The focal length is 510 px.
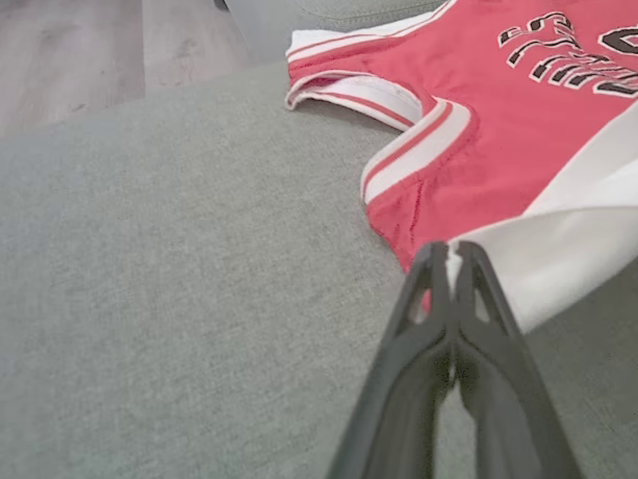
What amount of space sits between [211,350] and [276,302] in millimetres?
28

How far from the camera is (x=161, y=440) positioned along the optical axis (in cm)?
17.6

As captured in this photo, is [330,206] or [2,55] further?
[2,55]

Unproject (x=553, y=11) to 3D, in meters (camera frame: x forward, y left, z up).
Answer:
(0.335, -0.167, 0.167)

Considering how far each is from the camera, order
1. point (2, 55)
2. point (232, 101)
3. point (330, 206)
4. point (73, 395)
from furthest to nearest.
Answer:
point (2, 55) → point (232, 101) → point (330, 206) → point (73, 395)

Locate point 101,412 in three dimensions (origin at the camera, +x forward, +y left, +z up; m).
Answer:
(0.189, 0.069, -0.057)

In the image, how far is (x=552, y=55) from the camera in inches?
11.38

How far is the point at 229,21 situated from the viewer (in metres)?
1.64

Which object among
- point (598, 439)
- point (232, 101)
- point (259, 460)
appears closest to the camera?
point (598, 439)

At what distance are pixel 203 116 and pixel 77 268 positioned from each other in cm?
13.3

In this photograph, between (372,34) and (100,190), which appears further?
(372,34)

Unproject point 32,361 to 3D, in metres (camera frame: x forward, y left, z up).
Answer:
(0.214, 0.101, -0.044)

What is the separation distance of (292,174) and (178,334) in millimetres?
97

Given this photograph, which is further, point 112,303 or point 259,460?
point 112,303

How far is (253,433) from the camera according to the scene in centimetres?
16.9

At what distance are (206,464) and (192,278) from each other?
8.1 cm

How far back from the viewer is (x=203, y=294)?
21.8 centimetres

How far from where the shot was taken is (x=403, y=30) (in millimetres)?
364

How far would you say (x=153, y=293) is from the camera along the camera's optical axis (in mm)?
225

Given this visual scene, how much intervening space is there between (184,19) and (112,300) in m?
1.67

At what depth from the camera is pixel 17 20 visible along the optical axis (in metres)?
1.97

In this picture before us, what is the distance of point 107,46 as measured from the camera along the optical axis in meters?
1.62

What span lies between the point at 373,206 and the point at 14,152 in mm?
259
